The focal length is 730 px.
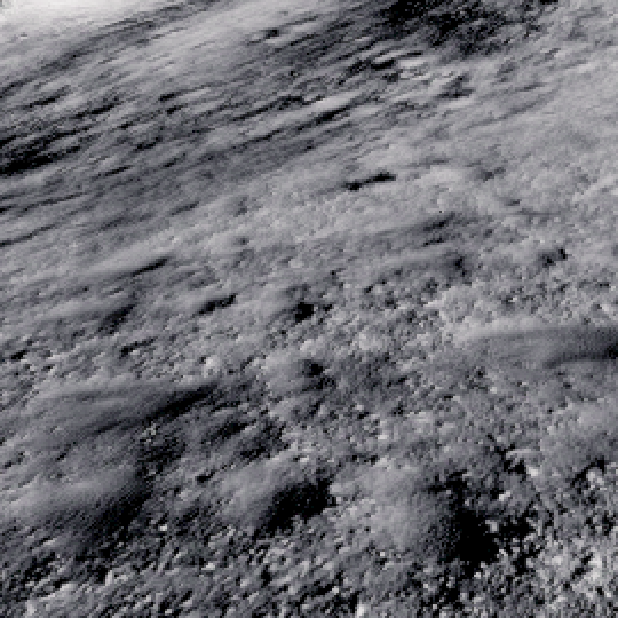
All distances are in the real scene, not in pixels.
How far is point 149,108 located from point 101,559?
18.6m

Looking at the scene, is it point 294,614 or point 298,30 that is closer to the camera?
point 294,614

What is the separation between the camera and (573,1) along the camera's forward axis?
23.9 m

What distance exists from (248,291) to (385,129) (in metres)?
8.09

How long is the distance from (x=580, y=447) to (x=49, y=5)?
1633 inches

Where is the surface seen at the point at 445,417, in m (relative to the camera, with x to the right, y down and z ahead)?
(1.00, 0.83, 5.93)

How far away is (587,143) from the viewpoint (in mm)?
13708

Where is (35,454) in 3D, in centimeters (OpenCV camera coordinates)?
(-218, 115, 557)

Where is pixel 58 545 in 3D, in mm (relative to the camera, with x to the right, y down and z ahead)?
(-1575, 1472, 4409)

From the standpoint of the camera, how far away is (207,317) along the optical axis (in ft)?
27.1

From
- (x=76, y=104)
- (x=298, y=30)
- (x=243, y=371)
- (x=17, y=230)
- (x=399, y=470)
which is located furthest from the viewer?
(x=298, y=30)

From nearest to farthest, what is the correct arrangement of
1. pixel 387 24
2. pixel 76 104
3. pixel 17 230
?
1. pixel 17 230
2. pixel 76 104
3. pixel 387 24

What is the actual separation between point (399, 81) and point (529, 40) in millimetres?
4292

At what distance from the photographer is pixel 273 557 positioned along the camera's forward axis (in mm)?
4274

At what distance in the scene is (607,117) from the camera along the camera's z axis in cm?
1493

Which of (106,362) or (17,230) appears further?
(17,230)

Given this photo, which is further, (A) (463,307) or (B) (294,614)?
(A) (463,307)

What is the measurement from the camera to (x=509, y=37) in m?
21.4

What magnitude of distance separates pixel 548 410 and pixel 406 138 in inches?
393

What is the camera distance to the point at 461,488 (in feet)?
16.2

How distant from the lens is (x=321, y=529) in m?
4.53

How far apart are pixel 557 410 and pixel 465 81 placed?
1405 cm

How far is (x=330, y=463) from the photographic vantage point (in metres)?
5.30
